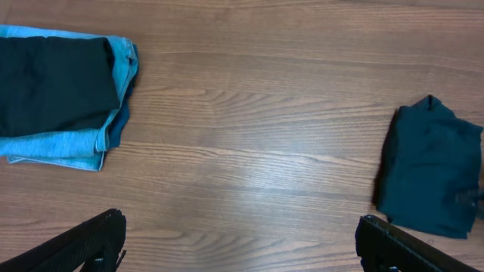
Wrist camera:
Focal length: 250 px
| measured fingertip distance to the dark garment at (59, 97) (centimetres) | 43 |
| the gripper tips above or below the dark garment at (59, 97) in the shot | below |
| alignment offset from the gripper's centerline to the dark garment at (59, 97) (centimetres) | left: 30, down: 4 |
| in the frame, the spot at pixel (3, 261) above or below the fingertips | below |
